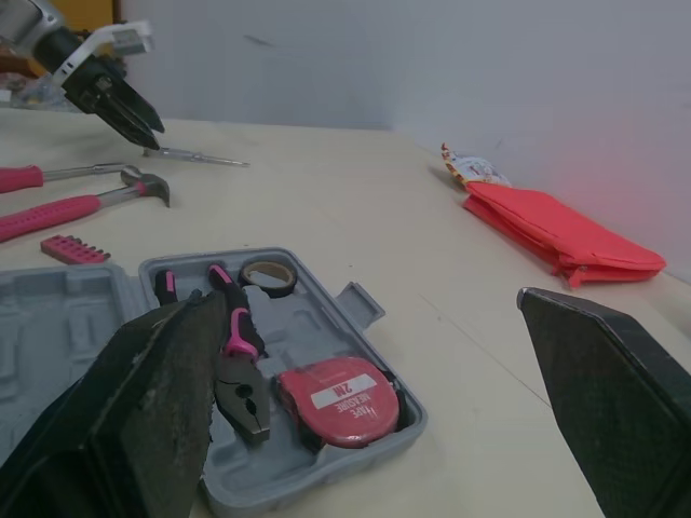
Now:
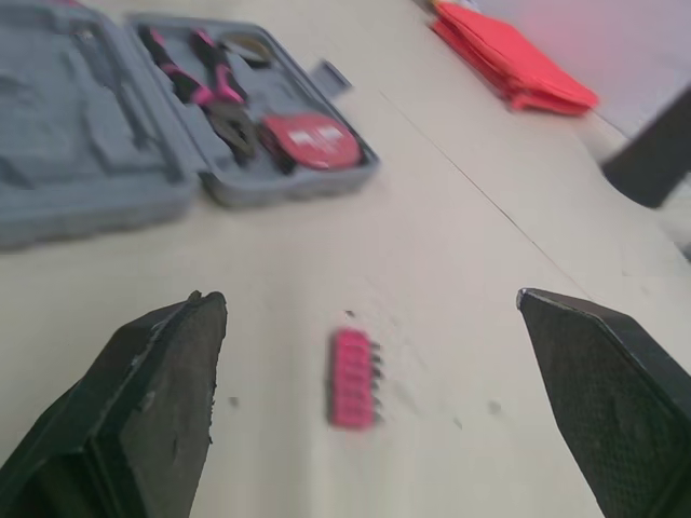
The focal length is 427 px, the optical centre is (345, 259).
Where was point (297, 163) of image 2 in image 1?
[321, 440]
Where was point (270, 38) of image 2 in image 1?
[294, 260]
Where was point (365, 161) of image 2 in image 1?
[408, 419]
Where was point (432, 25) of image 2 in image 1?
[464, 204]
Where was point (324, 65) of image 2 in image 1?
[352, 288]
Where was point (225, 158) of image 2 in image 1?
[228, 446]
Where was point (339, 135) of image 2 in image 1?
[373, 385]
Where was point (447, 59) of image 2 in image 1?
[486, 240]
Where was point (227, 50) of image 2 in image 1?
[246, 283]
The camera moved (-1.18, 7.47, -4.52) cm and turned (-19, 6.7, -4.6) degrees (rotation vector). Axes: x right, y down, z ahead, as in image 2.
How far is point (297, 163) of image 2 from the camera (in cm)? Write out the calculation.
Same point in image 1: (321, 440)
Lens distortion: small
With the camera's turn undone = (321, 440) rotated by (19, -6.7, 4.6) degrees = (266, 286)
Parallax in y = 286 − 163 = 123 px
Pixels from centre = 286 − 259 = 27 px
Depth = (focal length × move down − pixels from centre × move ahead) / parallax = (427 × 7.47 − 27 × (-4.52)) / 123 = (3189.69 − (-122.04)) / 123 = 3311.73 / 123 = 26.9 cm
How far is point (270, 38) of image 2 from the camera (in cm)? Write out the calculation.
Same point in image 1: (294, 260)
Lens distortion: small
With the camera's turn undone = (294, 260) rotated by (19, -6.7, 4.6) degrees = (243, 105)
Parallax in y = 105 − 38 = 67 px
Pixels from centre = 105 − 259 = -154 px
Depth = (focal length × move down − pixels from centre × move ahead) / parallax = (427 × 7.47 − (-154) × (-4.52)) / 67 = (3189.69 − 696.08) / 67 = 2493.61 / 67 = 37.2 cm
